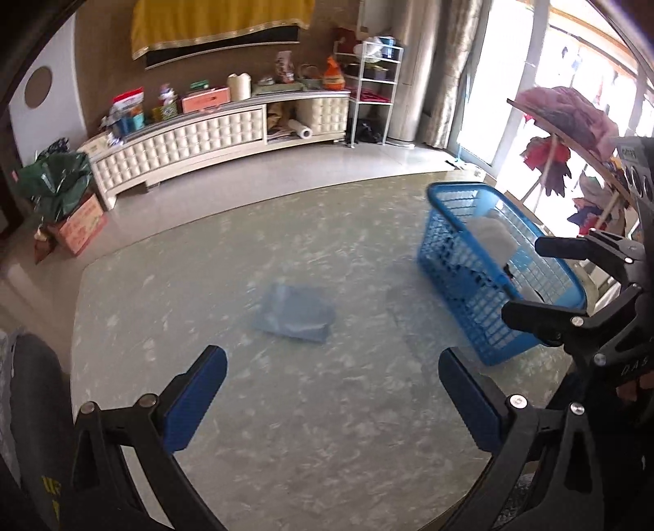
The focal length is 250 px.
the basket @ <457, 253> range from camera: 12 in
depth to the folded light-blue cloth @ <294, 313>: 12 in
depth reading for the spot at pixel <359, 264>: 15 in
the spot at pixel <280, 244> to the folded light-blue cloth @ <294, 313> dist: 5 in
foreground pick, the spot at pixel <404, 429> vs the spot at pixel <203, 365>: The spot at pixel <203, 365>
